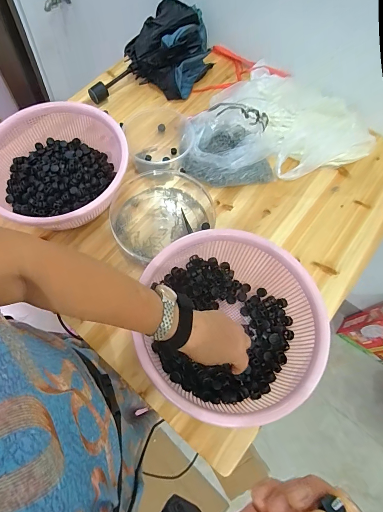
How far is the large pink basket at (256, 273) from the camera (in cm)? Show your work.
Endpoints: (132, 333), (330, 333)
Real size ≈ 31.7 cm
Apparent size = 330 − 132 = 198 px
Focal length ≈ 310 px
Distance = focal length × real size ÷ apparent size = 310 × 31.7 ÷ 198 = 49.6 cm
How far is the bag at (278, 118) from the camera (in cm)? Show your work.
Endpoints: (183, 160), (375, 139)
Real size ≈ 41.6 cm
Apparent size = √((375 − 183)² + (160 − 139)²) = 193 px
Distance = focal length × real size ÷ apparent size = 310 × 41.6 ÷ 193 = 66.8 cm
